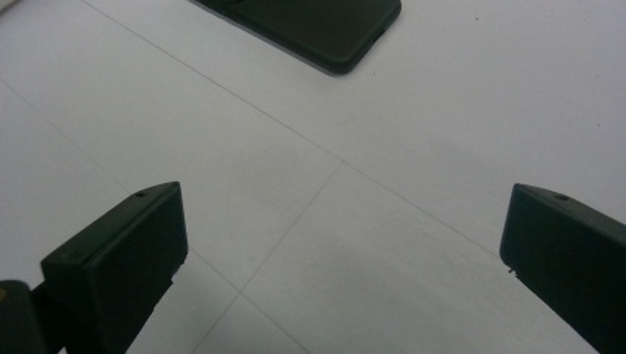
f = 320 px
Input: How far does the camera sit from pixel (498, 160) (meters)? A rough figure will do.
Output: ~0.18 meters
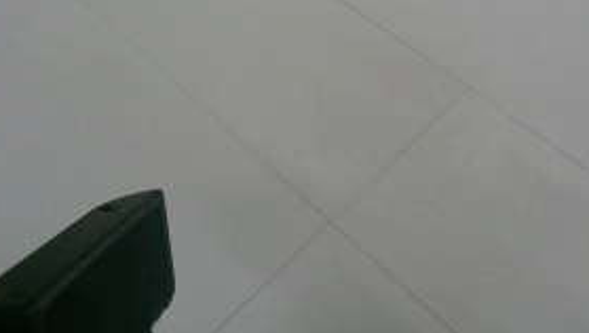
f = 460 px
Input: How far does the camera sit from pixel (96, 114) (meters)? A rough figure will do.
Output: ~0.22 meters
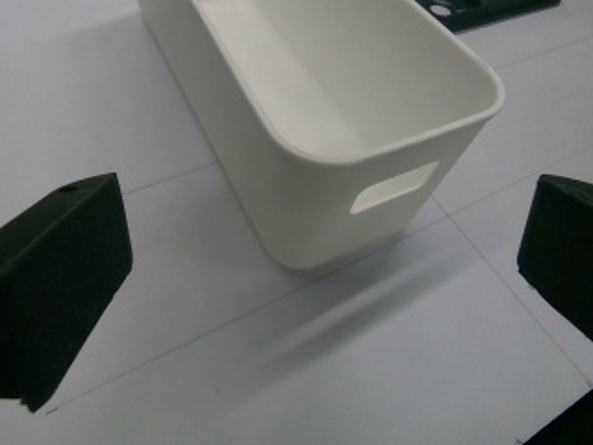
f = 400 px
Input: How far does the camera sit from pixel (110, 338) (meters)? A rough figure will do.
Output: ~0.18 meters
